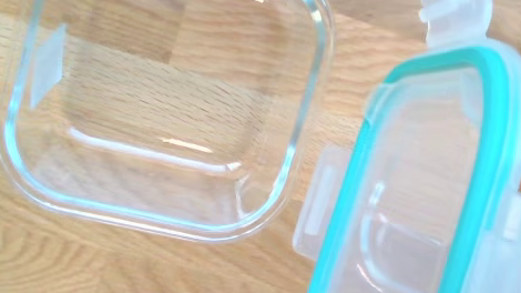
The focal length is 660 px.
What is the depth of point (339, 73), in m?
0.350
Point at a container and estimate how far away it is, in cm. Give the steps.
Location: (166, 76)
Edge pixels: (22, 45), (313, 112)
Apparent span = √((313 − 22)² + (112 − 45)²) = 299 px
True span ≈ 14.7 cm
Depth = focal length × true span ÷ apparent span = 660 × 14.7 ÷ 299 = 32.4 cm
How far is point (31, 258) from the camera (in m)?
0.341
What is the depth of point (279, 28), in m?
0.340
